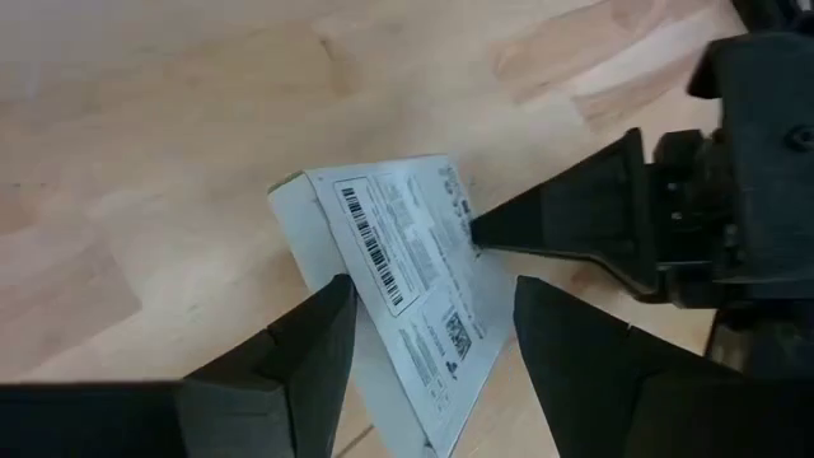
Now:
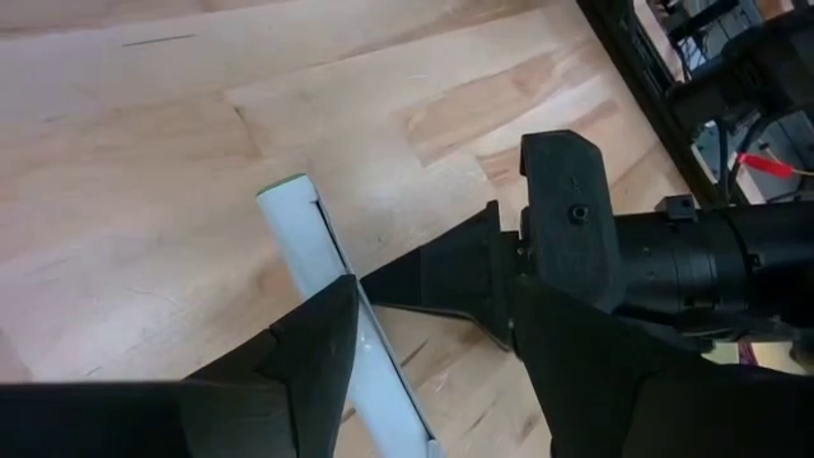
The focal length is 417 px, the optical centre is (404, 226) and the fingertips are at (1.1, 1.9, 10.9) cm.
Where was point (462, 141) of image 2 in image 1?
[557, 80]
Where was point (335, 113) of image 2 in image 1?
[425, 46]
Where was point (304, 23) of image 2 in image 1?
out of view
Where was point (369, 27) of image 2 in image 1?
out of view
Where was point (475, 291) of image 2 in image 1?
[606, 233]
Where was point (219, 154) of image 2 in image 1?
[308, 88]
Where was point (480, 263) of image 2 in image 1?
[614, 202]
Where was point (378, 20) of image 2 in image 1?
out of view
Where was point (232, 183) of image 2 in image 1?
[322, 120]
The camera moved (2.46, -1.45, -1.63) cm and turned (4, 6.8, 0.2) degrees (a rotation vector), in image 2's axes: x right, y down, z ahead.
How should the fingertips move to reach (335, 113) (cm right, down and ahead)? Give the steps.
Match in image 1: (425, 46)
Lens distortion: small
Corrected for the turn = (425, 46) rotated by (-4, -6.8, -0.2) degrees = (375, 79)
Parallax in x = 375 - 335 = 40 px
Pixels from centre = 375 - 404 = -29 px
Depth = (focal length * move right - pixels from centre * move ahead) / parallax = (417 * 2.46 - (-29) * (-1.63)) / 40 = (1025.82 - 47.27) / 40 = 978.55 / 40 = 24.5 cm
Right of the camera = (x - centre x) * depth / focal length = (335 - 404) * 24.5 / 417 = -4.1 cm
Down from the camera = (y - centre y) * depth / focal length = (113 - 226) * 24.5 / 417 = -6.6 cm
Offset = (right, down, depth) - fingertips = (-4.1, -6.6, 24.5) - (1.1, 1.9, 10.9) = (-5.2, -8.5, 13.6) cm
Between the fingers? no
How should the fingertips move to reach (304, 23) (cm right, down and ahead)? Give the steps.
Match in image 1: out of view, so can't triangulate
Depth by eye: about 25.4 cm
Right of the camera: about -6.2 cm
Down from the camera: about -12.5 cm
Offset = (right, down, depth) - fingertips = (-6.2, -12.5, 25.4) - (1.1, 1.9, 10.9) = (-7.3, -14.4, 14.5) cm
Between the fingers? no
